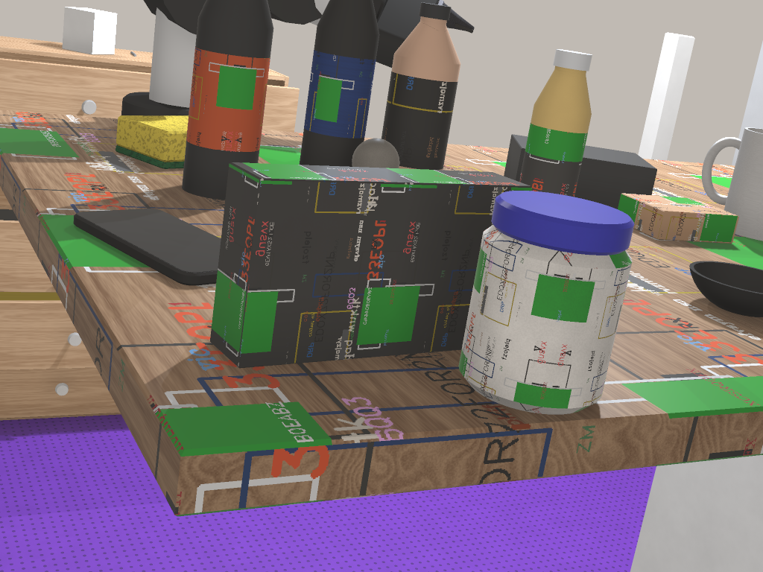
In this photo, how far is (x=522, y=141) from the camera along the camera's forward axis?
1085 millimetres

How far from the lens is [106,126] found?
1.068m

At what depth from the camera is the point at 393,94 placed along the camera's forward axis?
3.320 ft

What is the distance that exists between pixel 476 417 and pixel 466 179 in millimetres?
136

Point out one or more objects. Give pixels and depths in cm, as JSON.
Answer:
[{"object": "bottle", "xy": [422, 92], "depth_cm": 99.6}]

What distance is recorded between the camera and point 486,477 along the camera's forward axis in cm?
47.8

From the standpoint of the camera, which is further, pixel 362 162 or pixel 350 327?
pixel 362 162

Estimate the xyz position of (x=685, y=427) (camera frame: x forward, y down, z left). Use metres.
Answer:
(0.527, 0.073, -0.156)

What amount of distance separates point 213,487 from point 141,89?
1703 mm

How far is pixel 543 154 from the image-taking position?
2.772ft

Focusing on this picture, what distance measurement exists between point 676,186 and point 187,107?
1.991 ft

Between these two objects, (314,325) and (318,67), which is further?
(318,67)

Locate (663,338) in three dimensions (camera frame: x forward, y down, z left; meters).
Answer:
(0.644, 0.033, -0.177)

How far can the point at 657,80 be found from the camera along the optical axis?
9.319 feet

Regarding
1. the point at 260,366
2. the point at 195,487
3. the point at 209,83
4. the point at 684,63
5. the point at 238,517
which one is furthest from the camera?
the point at 684,63

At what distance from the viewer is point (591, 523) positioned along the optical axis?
7.065 feet

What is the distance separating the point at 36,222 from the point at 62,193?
6.5 cm

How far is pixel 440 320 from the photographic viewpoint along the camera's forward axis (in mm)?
551
